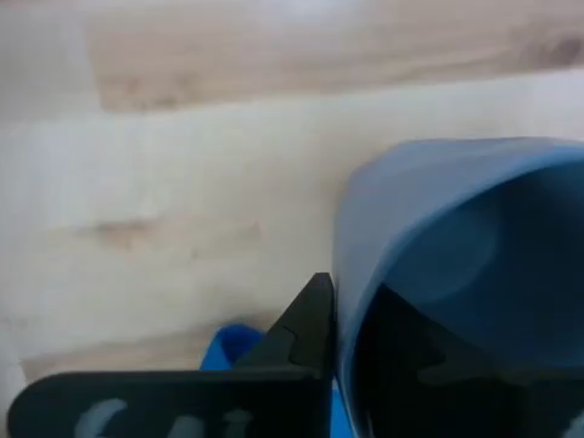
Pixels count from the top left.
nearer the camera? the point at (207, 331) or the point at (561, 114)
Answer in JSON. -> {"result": "point at (561, 114)"}
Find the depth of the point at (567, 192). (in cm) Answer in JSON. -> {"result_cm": 12.1}
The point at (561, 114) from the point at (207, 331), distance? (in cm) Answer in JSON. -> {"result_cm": 17.7}
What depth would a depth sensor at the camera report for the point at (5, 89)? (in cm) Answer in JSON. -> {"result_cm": 15.4}
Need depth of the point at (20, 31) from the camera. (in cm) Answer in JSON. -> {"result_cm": 14.9}
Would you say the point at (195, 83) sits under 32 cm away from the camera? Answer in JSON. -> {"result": true}
